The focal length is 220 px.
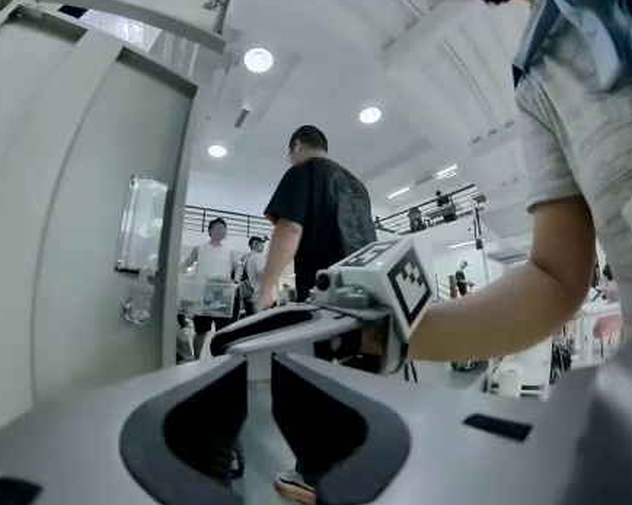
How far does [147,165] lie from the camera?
146mm

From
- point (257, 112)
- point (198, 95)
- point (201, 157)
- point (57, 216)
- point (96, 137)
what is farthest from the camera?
point (201, 157)

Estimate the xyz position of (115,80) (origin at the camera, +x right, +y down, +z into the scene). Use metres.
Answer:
(-0.172, -0.165, 0.117)

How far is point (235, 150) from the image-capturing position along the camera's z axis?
4.825 m

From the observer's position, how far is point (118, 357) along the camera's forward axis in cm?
11.0

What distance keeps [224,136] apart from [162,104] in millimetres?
5186

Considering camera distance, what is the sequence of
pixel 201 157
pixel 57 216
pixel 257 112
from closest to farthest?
pixel 57 216 < pixel 257 112 < pixel 201 157

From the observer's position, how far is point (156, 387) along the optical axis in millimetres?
61

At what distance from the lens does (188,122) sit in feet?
0.609

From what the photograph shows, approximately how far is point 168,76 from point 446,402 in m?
0.330

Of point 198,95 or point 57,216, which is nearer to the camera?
point 57,216

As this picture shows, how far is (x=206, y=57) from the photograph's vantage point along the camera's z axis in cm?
256.3

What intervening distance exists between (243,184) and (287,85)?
332.7 cm

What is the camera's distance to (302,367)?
9.2 centimetres

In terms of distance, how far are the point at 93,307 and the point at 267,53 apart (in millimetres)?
4190

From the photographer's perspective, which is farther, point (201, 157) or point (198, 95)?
point (201, 157)

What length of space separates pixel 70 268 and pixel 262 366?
0.149 m

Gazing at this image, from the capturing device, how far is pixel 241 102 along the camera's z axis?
359.5 centimetres

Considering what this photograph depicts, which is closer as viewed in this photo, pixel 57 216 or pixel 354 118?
pixel 57 216

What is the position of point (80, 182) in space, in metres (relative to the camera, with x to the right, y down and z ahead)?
(-0.165, -0.053, 0.098)

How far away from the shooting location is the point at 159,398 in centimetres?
5.5

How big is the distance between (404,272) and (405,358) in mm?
74

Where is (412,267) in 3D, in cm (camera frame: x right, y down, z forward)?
(8.7, 1.3, 19.7)
